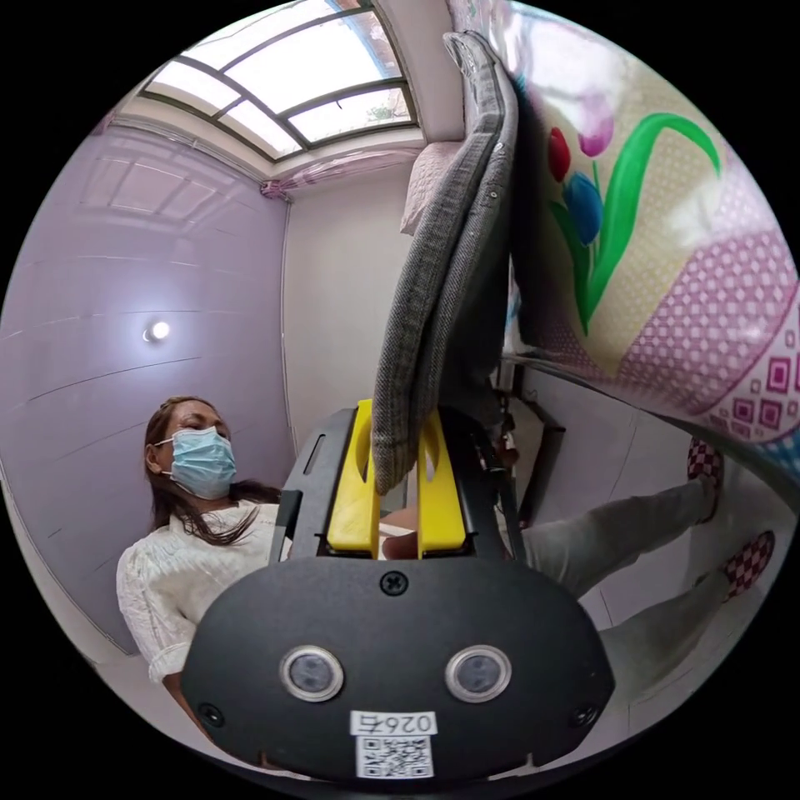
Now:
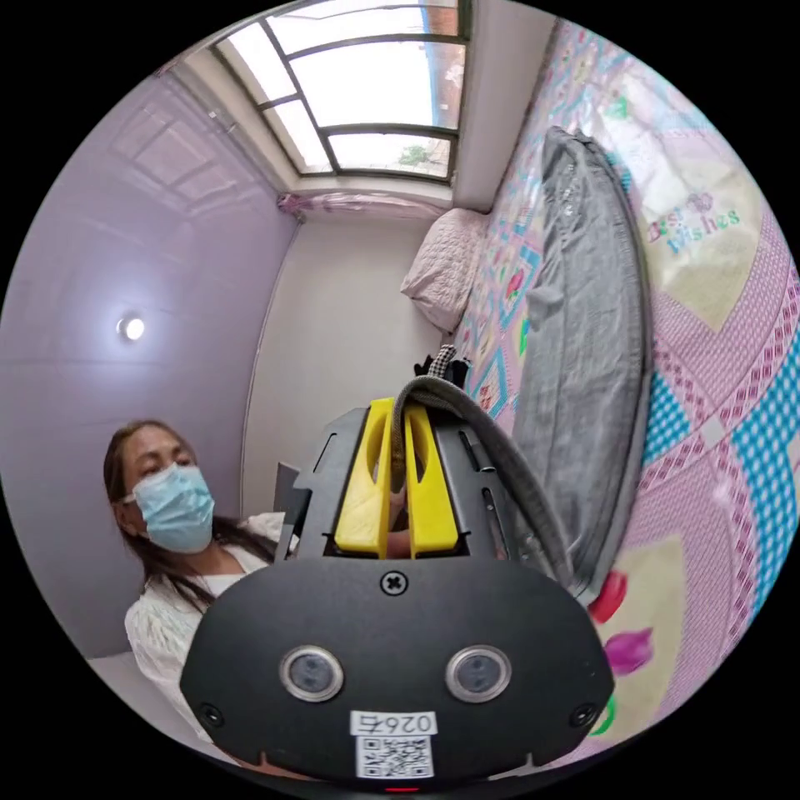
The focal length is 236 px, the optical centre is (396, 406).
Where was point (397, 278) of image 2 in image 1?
[395, 221]
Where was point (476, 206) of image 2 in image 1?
[449, 136]
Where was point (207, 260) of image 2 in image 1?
[212, 259]
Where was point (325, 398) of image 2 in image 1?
[357, 354]
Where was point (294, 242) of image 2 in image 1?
[287, 221]
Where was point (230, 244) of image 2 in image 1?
[228, 239]
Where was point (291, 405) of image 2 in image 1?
[327, 369]
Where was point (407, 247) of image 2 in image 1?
[397, 192]
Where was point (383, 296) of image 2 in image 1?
[387, 243]
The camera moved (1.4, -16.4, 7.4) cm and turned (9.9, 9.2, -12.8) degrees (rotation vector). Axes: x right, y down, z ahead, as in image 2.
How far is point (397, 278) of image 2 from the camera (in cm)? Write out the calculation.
Match in image 1: (395, 221)
Lens distortion: too large to triangulate
Depth by eye ≈ 194.5 cm
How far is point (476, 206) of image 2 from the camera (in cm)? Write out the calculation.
Match in image 1: (449, 136)
Lens distortion: too large to triangulate
Depth by eye ≈ 130.0 cm
